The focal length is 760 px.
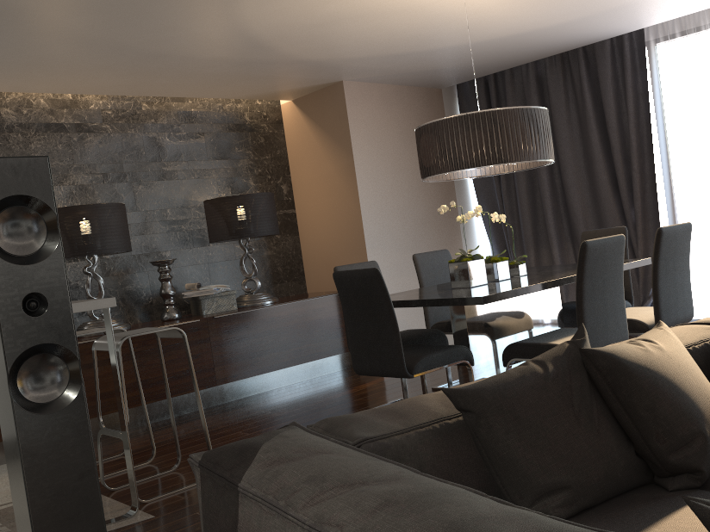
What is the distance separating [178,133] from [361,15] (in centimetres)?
249

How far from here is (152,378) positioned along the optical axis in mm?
5618

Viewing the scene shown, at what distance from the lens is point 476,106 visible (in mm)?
7566

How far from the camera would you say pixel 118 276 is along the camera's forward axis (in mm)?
6238

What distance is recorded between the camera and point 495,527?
1.00 meters

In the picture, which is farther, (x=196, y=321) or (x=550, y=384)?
(x=196, y=321)

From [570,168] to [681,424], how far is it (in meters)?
5.35

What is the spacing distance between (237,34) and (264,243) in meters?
2.56

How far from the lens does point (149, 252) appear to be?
6.41 metres

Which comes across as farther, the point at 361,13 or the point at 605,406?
the point at 361,13

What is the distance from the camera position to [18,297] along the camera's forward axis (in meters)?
1.05

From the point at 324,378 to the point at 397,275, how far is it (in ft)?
3.76

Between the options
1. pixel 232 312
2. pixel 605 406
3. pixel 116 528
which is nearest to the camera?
pixel 605 406

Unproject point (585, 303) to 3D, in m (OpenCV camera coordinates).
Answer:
(1.07, 0.17, 3.46)

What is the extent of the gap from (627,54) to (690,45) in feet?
1.66

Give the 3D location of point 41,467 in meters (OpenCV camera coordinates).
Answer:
(-0.42, 0.27, 1.05)

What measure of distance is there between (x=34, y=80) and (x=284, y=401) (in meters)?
2.84

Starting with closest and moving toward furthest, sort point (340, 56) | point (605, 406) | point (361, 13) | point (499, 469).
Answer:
point (499, 469)
point (605, 406)
point (361, 13)
point (340, 56)

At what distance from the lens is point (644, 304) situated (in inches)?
251

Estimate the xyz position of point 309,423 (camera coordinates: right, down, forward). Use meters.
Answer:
(-0.28, 1.00, 4.87)

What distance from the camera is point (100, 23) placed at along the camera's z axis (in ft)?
14.3

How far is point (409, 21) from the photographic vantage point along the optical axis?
16.4 feet
